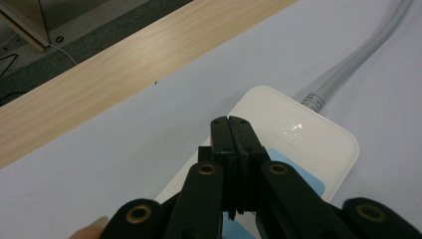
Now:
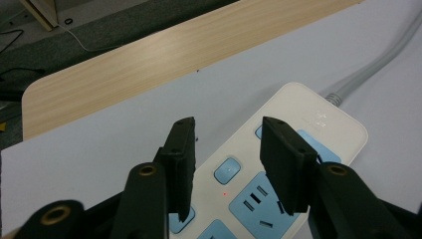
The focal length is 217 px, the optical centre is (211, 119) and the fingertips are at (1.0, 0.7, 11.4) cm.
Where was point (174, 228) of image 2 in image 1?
out of view
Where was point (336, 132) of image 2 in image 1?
[317, 148]
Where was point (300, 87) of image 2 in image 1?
[267, 91]
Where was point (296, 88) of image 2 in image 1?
[262, 93]
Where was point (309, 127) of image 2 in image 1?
[281, 145]
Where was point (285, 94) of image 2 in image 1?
[249, 102]
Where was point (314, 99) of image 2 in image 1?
[285, 104]
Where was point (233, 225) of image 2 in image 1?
out of view
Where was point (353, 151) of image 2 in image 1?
[341, 172]
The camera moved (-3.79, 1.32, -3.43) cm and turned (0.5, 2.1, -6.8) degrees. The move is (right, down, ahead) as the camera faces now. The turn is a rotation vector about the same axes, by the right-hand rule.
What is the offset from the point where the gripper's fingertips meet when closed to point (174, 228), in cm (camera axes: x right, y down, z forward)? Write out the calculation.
Match in image 1: out of view, so can't triangulate
Depth by eye ≈ 13.3 cm
Right of the camera = (x − centre x) × depth / focal length = (174 − 211) × 13.3 / 217 = -2.3 cm
Down from the camera = (y − centre y) × depth / focal length = (228 − 119) × 13.3 / 217 = 6.7 cm
From the fingertips = (right, down, depth) − fingertips = (-2.3, 6.7, 13.3) − (1.0, 0.7, 11.4) = (-3.3, 6.0, 1.9) cm
Between the fingers? no
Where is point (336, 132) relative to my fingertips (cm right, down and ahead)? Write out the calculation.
Match in image 1: (317, 148)
Lens distortion: small
Corrected for the turn = (317, 148) rotated by (-0.5, -2.1, 6.8) degrees = (303, 161)
Disparity in x = 303 − 336 = -33 px
Pixels from centre = 303 − 211 = 92 px
Depth = (focal length × move right − pixels from centre × move ahead) / disparity = (217 × (-3.79) − 92 × (-3.43)) / (-33) = (-822.43 − (-315.56)) / (-33) = -506.87 / (-33) = 15.4 cm
Right of the camera ≈ 9.1 cm
Down from the camera ≈ 0.9 cm
From the fingertips = (right, down, depth) − fingertips = (9.1, 0.9, 15.4) − (1.0, 0.7, 11.4) = (8.1, 0.2, 4.0) cm
Between the fingers? no
